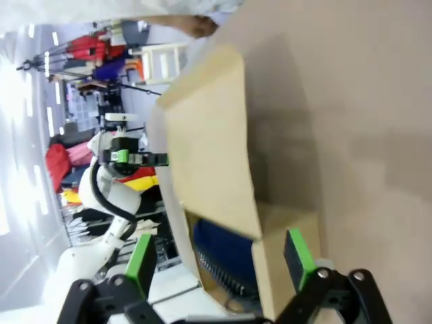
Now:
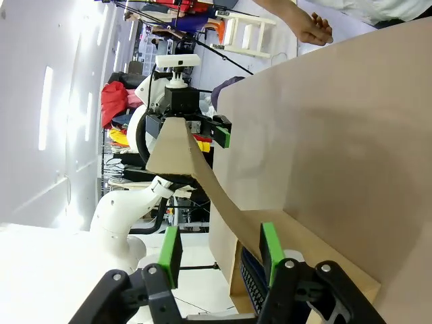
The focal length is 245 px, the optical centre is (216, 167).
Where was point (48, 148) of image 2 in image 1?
[11, 231]
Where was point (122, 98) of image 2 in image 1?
[65, 158]
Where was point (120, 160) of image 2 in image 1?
[80, 218]
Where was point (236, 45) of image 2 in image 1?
[157, 77]
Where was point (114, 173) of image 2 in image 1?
[79, 233]
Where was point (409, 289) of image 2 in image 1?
[345, 201]
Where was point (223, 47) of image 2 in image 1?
[145, 83]
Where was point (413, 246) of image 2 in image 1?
[327, 161]
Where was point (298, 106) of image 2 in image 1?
hidden
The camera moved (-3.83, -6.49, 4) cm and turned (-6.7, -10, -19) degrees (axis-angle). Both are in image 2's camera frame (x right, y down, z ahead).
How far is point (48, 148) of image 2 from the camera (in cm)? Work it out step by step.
In image 1: (11, 231)
Lens distortion: too large to triangulate
Depth ~ 287.9 cm
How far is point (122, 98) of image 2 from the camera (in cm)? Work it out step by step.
In image 1: (65, 158)
Lens distortion: too large to triangulate
Depth ~ 172.0 cm
